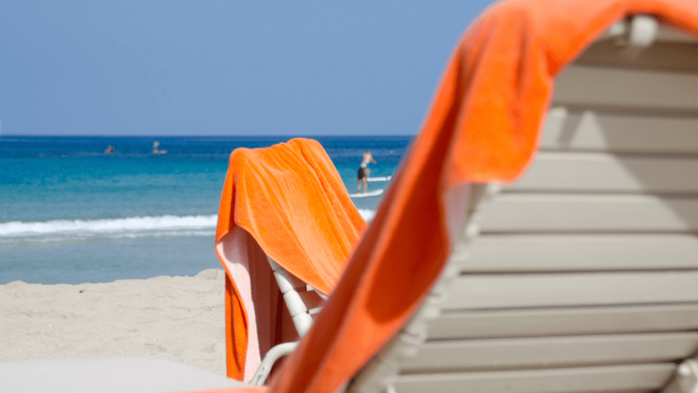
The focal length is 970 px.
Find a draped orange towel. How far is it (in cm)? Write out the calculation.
Location: (285, 233)
Edges: (240, 379), (305, 140)
Apparent span = sqrt((305 - 240)^2 + (379 - 140)^2) = 248 px
True span ≈ 88.0 cm
Distance = focal length * true span / apparent span = 970 * 88.0 / 248 = 344.2 cm
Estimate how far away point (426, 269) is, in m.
1.97
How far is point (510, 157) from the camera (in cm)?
185.0
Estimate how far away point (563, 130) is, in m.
1.95
